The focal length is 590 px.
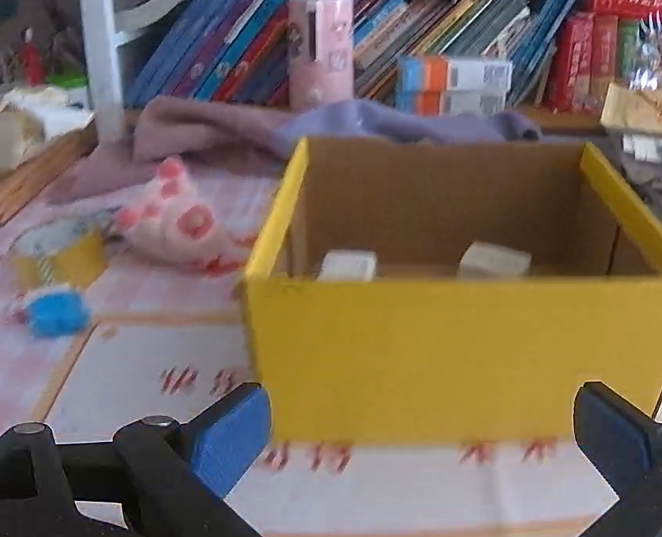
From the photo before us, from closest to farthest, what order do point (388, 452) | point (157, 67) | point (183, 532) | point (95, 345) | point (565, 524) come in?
point (183, 532) < point (565, 524) < point (388, 452) < point (95, 345) < point (157, 67)

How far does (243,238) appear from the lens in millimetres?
568

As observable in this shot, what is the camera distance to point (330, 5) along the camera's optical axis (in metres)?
0.67

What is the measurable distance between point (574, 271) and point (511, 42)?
0.42m

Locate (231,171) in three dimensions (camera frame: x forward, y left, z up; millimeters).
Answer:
(711, 124, 118)

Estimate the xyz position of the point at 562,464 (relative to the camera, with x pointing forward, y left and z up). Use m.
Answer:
(0.315, -0.133, -0.118)

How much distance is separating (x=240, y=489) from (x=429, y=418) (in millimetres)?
117

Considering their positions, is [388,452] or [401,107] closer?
[388,452]

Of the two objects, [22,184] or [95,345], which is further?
[22,184]

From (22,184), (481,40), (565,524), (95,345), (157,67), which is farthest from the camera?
(157,67)

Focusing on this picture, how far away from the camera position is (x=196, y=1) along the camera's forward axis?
2.502ft

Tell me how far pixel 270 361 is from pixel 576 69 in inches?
26.48

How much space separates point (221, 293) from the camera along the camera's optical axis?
49.0 centimetres

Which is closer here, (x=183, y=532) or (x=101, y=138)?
(x=183, y=532)

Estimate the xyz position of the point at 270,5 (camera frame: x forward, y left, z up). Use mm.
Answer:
(754, 93, 360)

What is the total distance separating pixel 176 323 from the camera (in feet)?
1.49

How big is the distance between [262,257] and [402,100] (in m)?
0.49

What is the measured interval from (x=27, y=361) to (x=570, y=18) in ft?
2.53

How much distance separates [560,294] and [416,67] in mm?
519

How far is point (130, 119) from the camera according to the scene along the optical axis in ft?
2.63

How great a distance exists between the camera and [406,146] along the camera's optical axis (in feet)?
1.51

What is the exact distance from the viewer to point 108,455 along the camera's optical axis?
0.08 meters

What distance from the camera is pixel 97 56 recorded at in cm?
72.5
